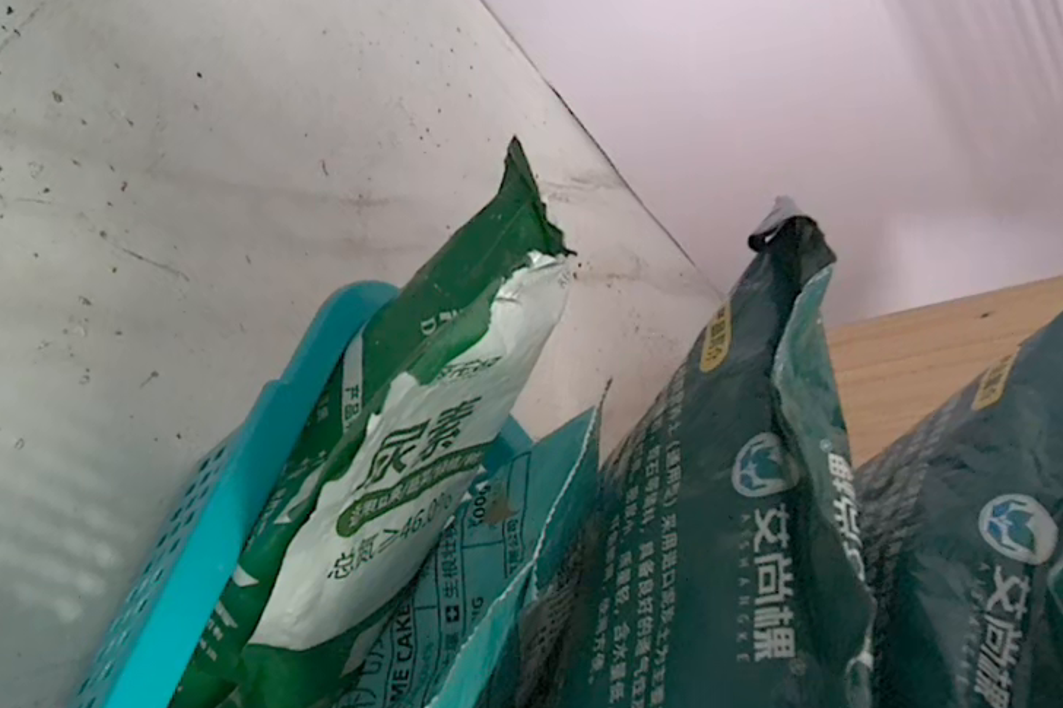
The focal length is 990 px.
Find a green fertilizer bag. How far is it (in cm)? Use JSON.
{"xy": [419, 394], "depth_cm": 23.5}
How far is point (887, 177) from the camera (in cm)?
65.5
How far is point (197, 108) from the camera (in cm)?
41.1
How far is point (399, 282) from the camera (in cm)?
49.5
